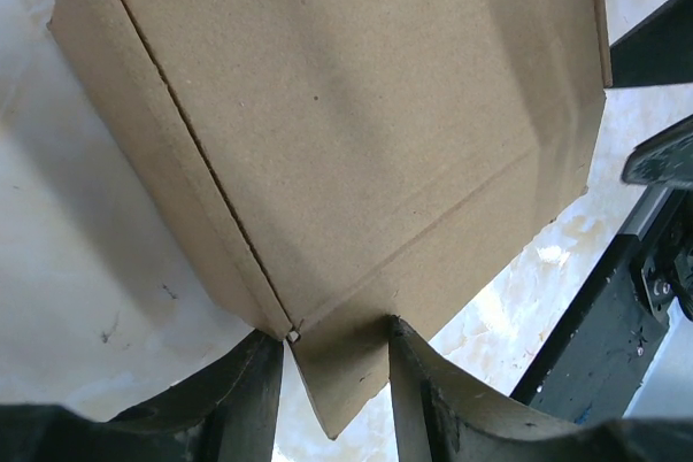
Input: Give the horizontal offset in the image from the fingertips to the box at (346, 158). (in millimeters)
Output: 3 mm to the right, approximately.
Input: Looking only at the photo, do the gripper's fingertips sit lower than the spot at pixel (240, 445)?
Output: No.
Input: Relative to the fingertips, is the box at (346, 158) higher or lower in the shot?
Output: The box at (346, 158) is higher in the shot.
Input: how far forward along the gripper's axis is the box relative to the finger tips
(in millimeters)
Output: Approx. 18 mm.
